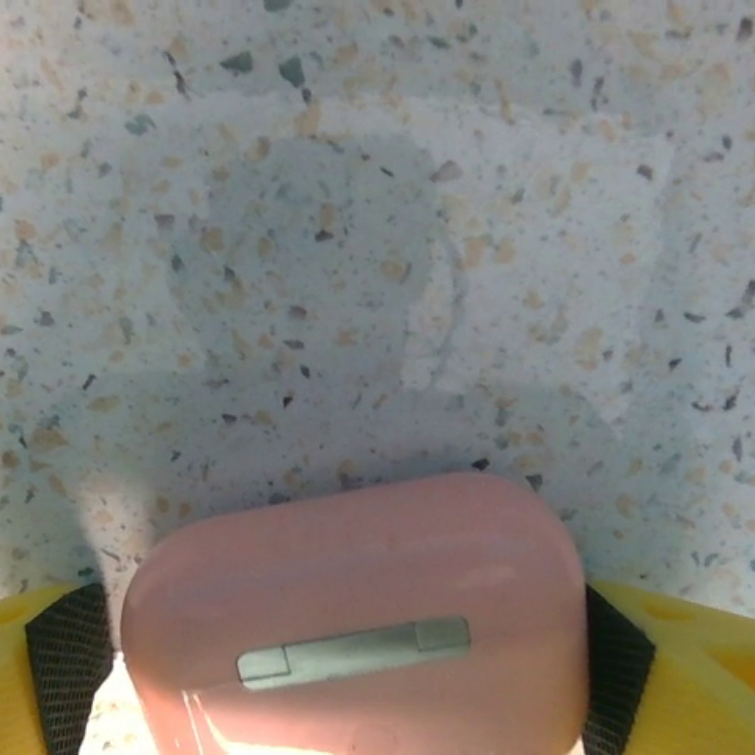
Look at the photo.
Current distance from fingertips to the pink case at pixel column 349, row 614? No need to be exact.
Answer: roughly 1 in
